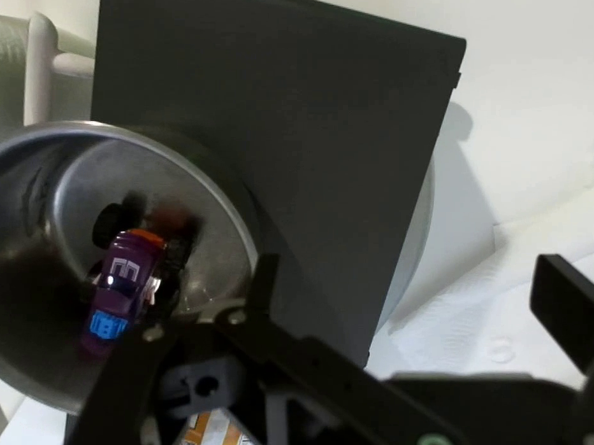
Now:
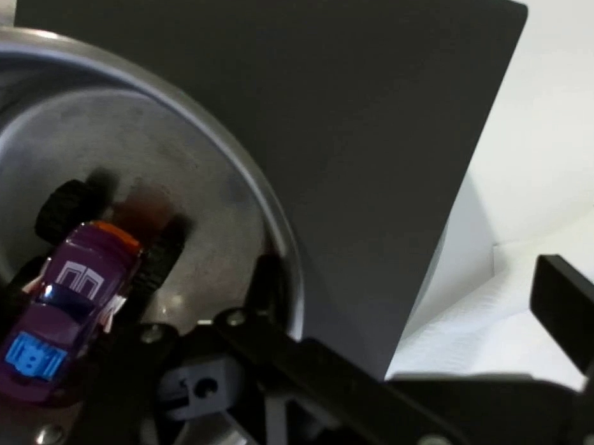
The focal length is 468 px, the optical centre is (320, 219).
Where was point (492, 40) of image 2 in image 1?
[437, 69]
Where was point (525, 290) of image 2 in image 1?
[524, 270]
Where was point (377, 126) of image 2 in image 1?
[353, 138]
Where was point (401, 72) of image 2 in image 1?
[368, 98]
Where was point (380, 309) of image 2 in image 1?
[365, 277]
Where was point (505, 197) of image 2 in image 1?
[501, 182]
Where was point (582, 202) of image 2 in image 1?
[574, 184]
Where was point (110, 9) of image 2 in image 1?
[156, 65]
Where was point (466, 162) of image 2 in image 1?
[424, 162]
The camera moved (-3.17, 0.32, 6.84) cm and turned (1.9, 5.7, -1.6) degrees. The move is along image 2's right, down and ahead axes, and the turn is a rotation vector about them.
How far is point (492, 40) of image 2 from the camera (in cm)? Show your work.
In image 1: (437, 69)
Lens distortion: small
Without the rotation = (437, 69) rotated by (-1.9, -5.7, 1.6) degrees = (391, 91)
Parallax in x = 391 - 492 = -101 px
Pixels from centre = 391 - 320 = 71 px
Depth = (focal length × move right - pixels from centre × move ahead) / parallax = (468 × (-3.17) - 71 × 6.84) / (-101) = (-1483.56 - 485.64) / (-101) = -1969.2 / (-101) = 19.5 cm
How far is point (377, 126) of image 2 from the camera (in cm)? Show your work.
In image 1: (353, 138)
Lens distortion: small
Without the rotation = (353, 138) rotated by (-1.9, -5.7, 1.6) degrees = (308, 154)
Parallax in x = 308 - 377 = -69 px
Pixels from centre = 308 - 320 = -12 px
Depth = (focal length × move right - pixels from centre × move ahead) / parallax = (468 × (-3.17) - (-12) × 6.84) / (-69) = (-1483.56 - (-82.08)) / (-69) = -1401.48 / (-69) = 20.3 cm
